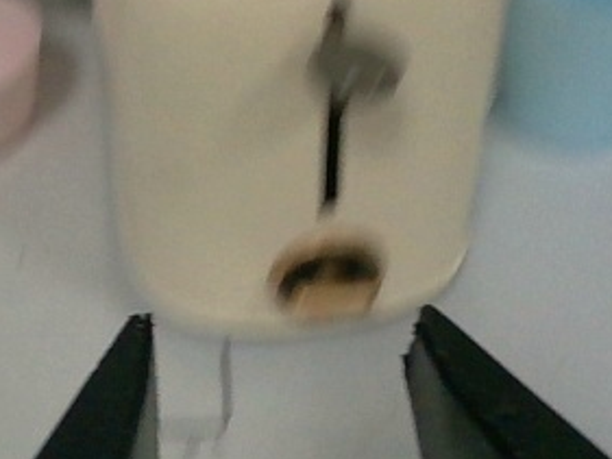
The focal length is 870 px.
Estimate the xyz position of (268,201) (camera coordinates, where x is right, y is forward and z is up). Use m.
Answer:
(-0.012, 0.271, 0.009)

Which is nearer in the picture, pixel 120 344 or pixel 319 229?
pixel 120 344

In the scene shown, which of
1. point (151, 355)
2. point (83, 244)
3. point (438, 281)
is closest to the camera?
point (151, 355)

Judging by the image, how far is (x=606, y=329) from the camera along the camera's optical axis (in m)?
0.340

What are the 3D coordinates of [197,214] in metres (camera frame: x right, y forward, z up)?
(-0.035, 0.276, 0.005)

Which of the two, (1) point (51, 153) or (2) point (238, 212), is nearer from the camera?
(2) point (238, 212)

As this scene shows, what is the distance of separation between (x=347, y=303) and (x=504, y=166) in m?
0.140

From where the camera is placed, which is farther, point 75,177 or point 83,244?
point 75,177

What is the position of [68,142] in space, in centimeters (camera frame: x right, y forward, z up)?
(-11.2, 39.9, 4.1)

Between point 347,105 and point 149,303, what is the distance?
0.125 meters

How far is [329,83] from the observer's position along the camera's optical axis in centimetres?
24.3

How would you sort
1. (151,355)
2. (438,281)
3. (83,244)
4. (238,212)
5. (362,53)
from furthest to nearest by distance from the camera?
1. (83,244)
2. (438,281)
3. (238,212)
4. (362,53)
5. (151,355)

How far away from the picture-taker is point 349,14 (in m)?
0.231

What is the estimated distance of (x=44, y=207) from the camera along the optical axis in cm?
36.7

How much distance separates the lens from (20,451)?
0.258ft

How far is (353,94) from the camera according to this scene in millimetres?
236

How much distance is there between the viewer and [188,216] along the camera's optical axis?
27.8 centimetres

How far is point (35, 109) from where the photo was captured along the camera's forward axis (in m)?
0.416

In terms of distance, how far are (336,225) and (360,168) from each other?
0.022 metres

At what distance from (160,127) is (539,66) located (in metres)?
0.193

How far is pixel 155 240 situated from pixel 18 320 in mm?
73

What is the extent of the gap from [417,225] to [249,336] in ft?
0.238

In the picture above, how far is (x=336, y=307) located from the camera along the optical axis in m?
0.299
